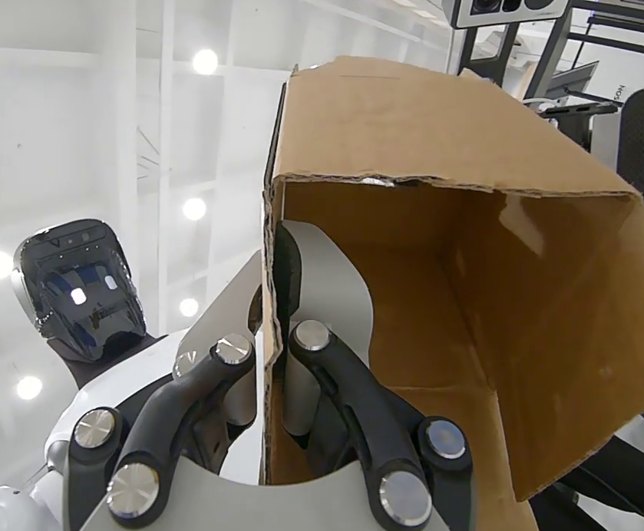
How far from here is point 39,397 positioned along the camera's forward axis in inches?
124.04

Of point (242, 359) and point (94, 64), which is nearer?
point (242, 359)

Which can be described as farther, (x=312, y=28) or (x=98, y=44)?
(x=312, y=28)

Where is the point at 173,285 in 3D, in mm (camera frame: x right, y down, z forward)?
(-1606, 228, 3767)

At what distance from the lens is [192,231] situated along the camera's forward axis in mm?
3679

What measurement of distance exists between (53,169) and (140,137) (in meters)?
0.705

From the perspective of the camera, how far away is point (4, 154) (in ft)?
7.591

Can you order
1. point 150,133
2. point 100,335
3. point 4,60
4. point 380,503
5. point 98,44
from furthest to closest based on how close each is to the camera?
point 150,133 → point 98,44 → point 4,60 → point 100,335 → point 380,503

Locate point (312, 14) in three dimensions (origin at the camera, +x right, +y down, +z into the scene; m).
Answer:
(-0.114, -2.634, 3.669)

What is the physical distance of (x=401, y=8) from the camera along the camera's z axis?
4.420m

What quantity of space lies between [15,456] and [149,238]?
2.391m

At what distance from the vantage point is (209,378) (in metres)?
0.079

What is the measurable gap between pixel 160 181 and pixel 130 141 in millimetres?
440

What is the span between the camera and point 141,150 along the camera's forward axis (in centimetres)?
293.3

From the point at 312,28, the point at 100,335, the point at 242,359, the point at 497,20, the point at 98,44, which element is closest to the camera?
the point at 242,359

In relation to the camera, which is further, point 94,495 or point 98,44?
point 98,44

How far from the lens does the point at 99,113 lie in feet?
8.619

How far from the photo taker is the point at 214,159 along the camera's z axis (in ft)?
11.545

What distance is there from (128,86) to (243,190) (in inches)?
62.01

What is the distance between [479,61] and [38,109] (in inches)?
124.50

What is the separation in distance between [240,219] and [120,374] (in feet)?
12.508

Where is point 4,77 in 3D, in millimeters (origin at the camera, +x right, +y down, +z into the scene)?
(-2145, -1266, 2140)

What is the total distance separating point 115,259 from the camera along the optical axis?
50.6cm
